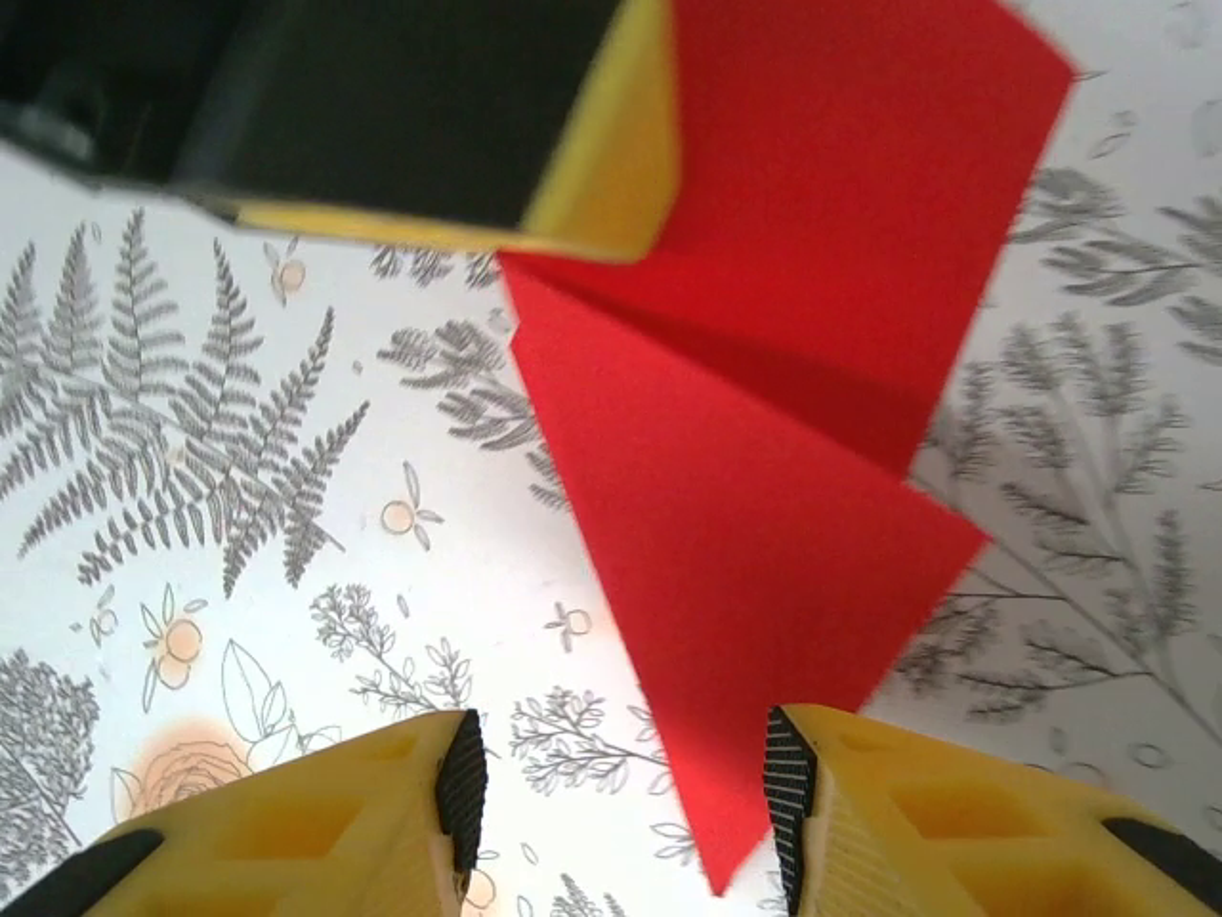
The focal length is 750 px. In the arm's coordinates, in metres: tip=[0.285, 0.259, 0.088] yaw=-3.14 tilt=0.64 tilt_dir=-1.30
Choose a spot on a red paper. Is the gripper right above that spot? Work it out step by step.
Red paper: at (736, 386)
Where the gripper would land: (686, 678)
Offset right in the picture ≈ 0.013 m
Offset up in the picture ≈ 0.062 m
Picture right, in the arm's axes = (cos(yaw), sin(yaw)) = (cos(-3.14), sin(-3.14)) = (-1.000, -0.002)
Picture up, in the arm's axes = (-sin(yaw), cos(yaw)) = (0.002, -1.000)
Move = offset right × picture right + offset up × picture up = 0.013 × (-1.000, -0.002) + 0.062 × (0.002, -1.000) = (-0.013, -0.062) m
New position = tip + move = (0.285, 0.259) + (-0.013, -0.062) = (0.272, 0.197) m
Distance to move = √((-0.013)² + (-0.062)²) = 0.063 m
Lined up (within 0.02 m)? 0.063 ≥ 0.02, so no
